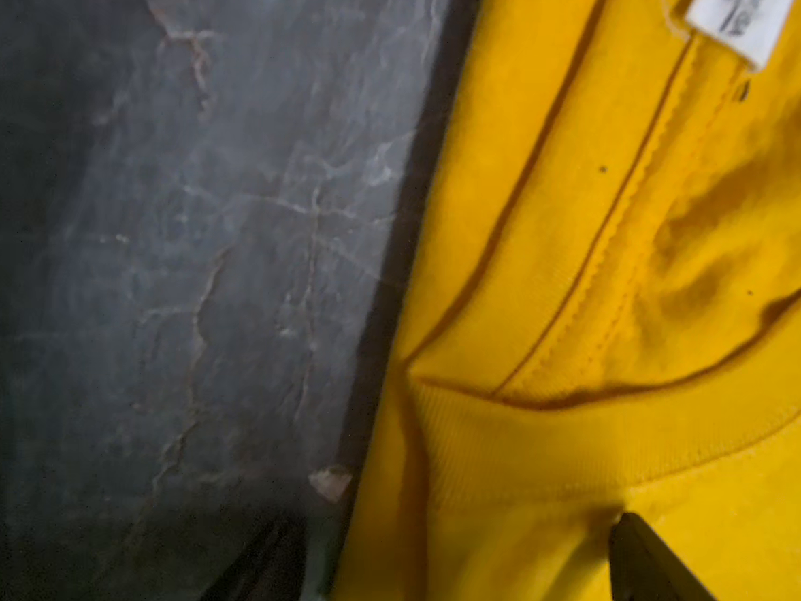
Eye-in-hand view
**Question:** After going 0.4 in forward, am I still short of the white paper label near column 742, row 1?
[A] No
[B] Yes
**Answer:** [B]

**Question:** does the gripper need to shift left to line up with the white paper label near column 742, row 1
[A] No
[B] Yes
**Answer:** [A]

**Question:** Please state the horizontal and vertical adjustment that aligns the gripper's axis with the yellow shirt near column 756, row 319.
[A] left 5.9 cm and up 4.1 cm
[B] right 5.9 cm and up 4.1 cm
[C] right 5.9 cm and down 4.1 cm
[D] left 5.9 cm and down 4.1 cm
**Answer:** [B]

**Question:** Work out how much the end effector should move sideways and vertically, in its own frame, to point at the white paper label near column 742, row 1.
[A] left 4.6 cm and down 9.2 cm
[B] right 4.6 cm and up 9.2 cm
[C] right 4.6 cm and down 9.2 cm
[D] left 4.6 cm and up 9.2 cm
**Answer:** [B]

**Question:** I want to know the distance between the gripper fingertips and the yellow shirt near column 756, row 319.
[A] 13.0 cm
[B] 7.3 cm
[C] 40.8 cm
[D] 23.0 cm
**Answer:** [B]

